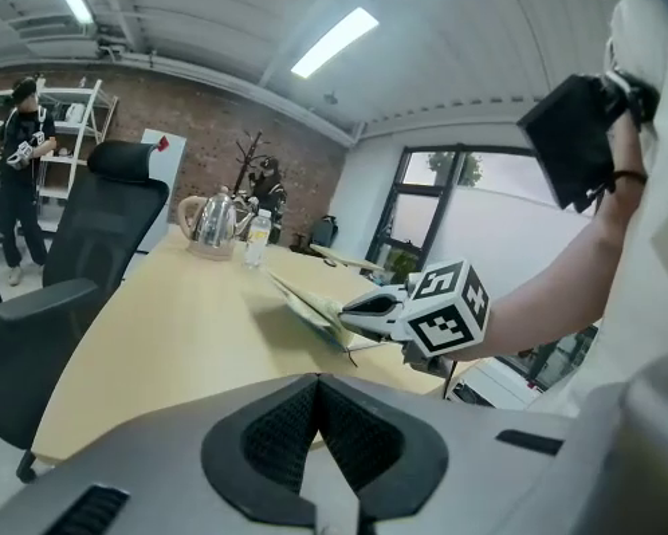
Identify whichever of point (305, 397) and point (338, 334) lies farther from the camera. Answer: point (338, 334)
Identify whichever of the notebook at (306, 298) and point (456, 161) lies farther from the camera. Answer: point (456, 161)
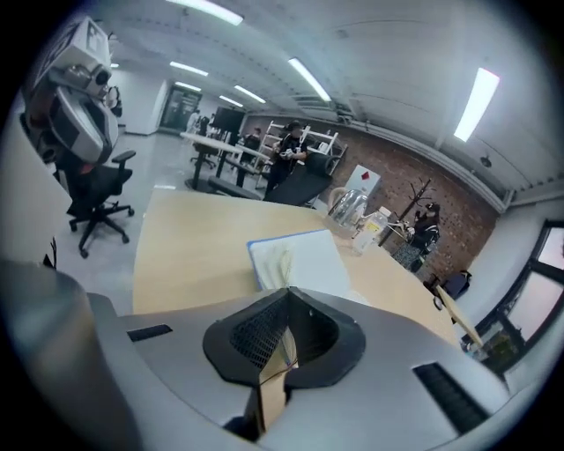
Identify whichever of the bottle at (369, 232) and point (226, 114) lies farther from the camera. Answer: point (226, 114)
Identify whichever of the kettle at (345, 203) and point (361, 114) lies farther from the camera. Answer: point (361, 114)
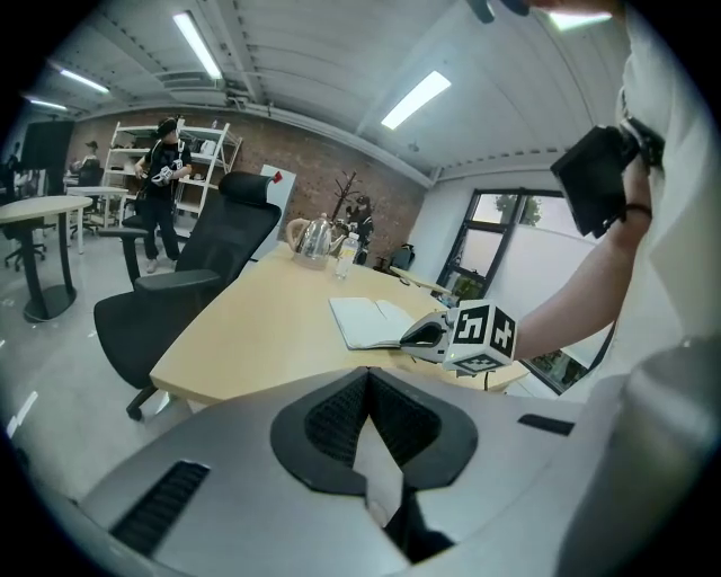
Identify whichever of the notebook at (367, 321) and the kettle at (319, 238) lies farther from the camera. Answer: kettle
Identify whichever of point (377, 153) and point (305, 284) lies farther from the camera. Answer: point (377, 153)
